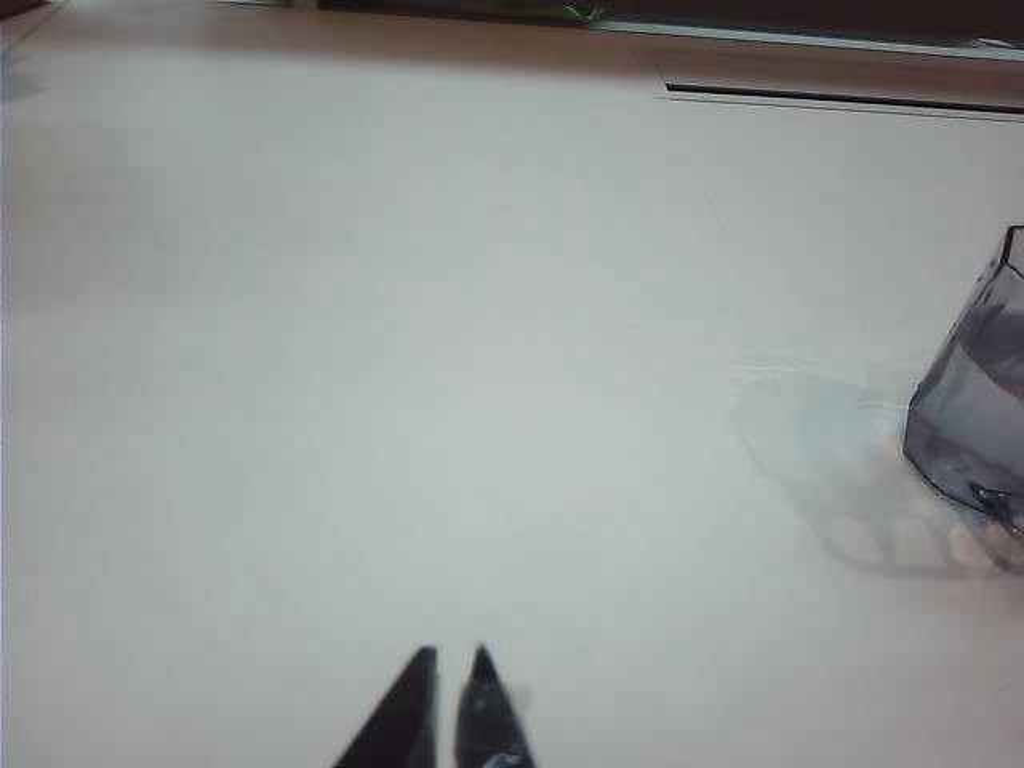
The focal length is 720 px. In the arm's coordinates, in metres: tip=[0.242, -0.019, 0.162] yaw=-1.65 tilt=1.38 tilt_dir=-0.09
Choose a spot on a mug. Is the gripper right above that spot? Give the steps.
Mug: pixel (976, 400)
Spot straight below the gripper: below the picture
Gap right in the picture ~ 0.189 m
Gap up in the picture ~ 0.169 m
Picture right, in the arm's axes = (cos(yaw), sin(yaw)) = (cos(-1.65), sin(-1.65)) = (-0.079, -0.997)
Picture up, in the arm's axes = (-sin(yaw), cos(yaw)) = (0.997, -0.079)
Move = gap right * picture right + gap up * picture up = 0.189 * (-0.079, -0.997) + 0.169 * (0.997, -0.079) = (0.154, -0.202) m
Goal = tip + move = (0.242, -0.019) + (0.154, -0.202) = (0.396, -0.221) m
Distance to move = sqrt(0.154**2 + (-0.202)**2) = 0.254 m
Lined up (within 0.02 m)? 0.254 >= 0.02, so no
